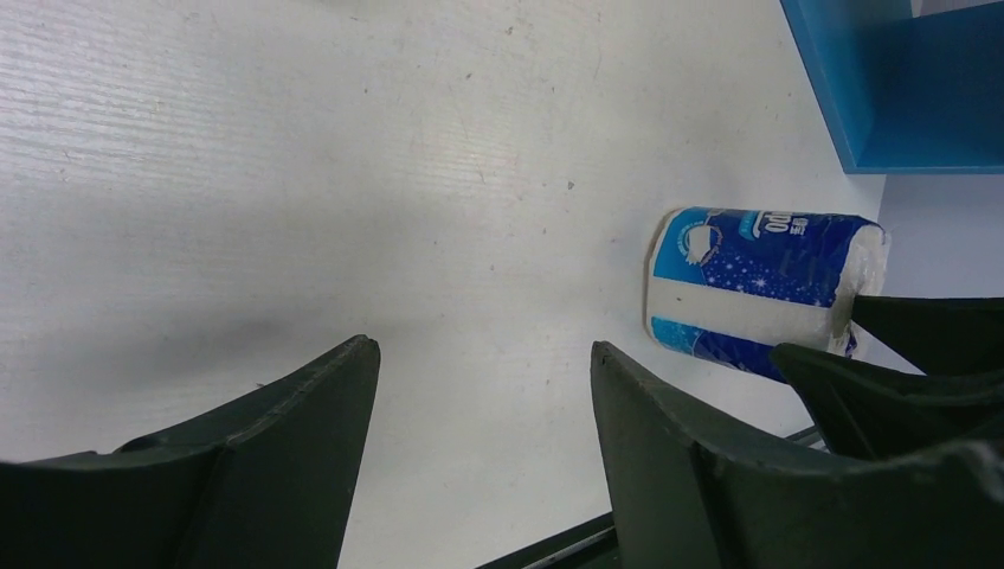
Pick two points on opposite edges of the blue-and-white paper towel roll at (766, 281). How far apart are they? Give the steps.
Actual size ≈ 9.6 cm
Edges: (762, 375), (770, 212)
Size in the image = √((770 - 762)² + (375 - 212)²) = 163 px
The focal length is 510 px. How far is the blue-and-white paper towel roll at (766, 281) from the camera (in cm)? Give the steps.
Distance from the camera = focal length × actual size / size in the image = 510 × 9.6 / 163 = 30.0 cm
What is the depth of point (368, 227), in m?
0.217
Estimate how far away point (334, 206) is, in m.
0.207
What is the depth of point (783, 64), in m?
0.422
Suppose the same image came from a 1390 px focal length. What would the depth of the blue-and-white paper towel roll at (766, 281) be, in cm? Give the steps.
Distance from the camera = focal length × actual size / size in the image = 1390 × 9.6 / 163 = 81.9 cm
